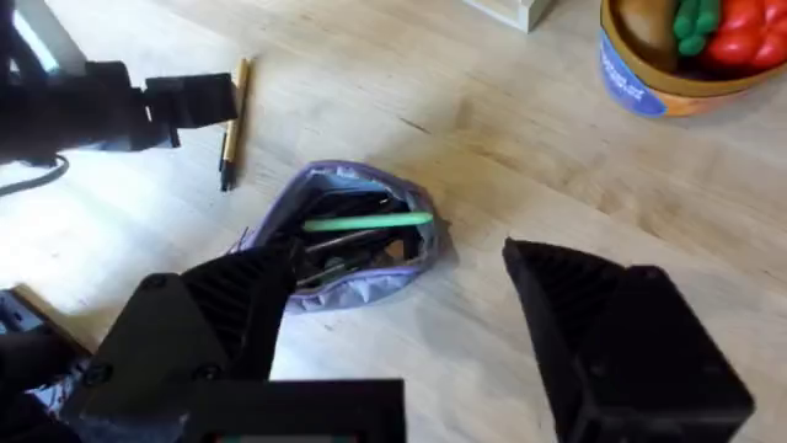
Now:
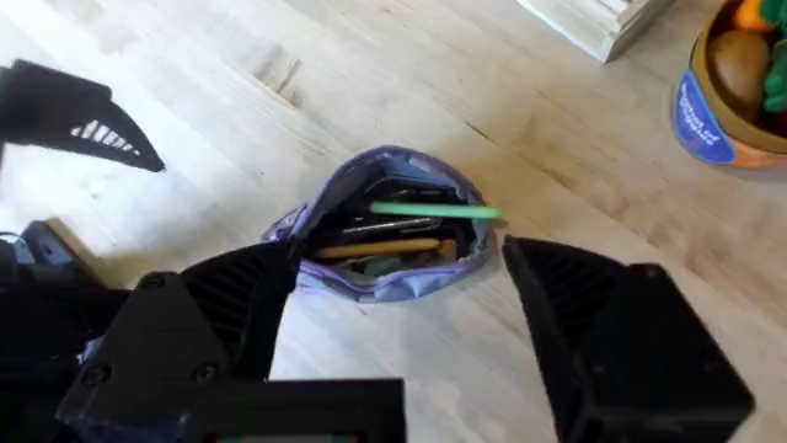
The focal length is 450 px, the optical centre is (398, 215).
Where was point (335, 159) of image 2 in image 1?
[278, 178]
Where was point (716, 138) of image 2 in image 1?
[641, 92]
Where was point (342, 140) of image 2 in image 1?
[282, 158]
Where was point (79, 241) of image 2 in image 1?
[46, 302]
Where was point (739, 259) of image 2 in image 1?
[692, 210]
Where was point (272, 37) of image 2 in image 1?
[200, 65]
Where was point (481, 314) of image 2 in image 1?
[444, 310]
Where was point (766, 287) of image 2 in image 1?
[724, 234]
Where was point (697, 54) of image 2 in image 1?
[604, 10]
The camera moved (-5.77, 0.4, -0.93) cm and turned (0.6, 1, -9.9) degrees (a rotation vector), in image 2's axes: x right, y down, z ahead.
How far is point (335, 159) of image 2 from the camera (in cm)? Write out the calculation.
Match in image 1: (278, 178)
Lens distortion: small
Without the rotation = (278, 178) rotated by (-0.6, -1, 9.9) degrees = (278, 162)
Shift in x = 278 − 335 = -57 px
Pixels from centre = 278 − 398 = -120 px
Depth = (focal length × move right − pixels from centre × move ahead) / shift = (450 × (-5.77) − (-120) × (-0.93)) / (-57) = (-2596.5 − 111.6) / (-57) = -2708.1 / (-57) = 47.5 cm
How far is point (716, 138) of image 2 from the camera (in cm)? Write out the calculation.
Match in image 1: (641, 92)
Lens distortion: small
Without the rotation = (641, 92) rotated by (-0.6, -1, 9.9) degrees = (647, 141)
Shift in x = 647 − 716 = -69 px
Pixels from centre = 647 − 398 = 249 px
Depth = (focal length × move right − pixels from centre × move ahead) / shift = (450 × (-5.77) − 249 × (-0.93)) / (-69) = (-2596.5 − (-231.57)) / (-69) = -2364.93 / (-69) = 34.3 cm
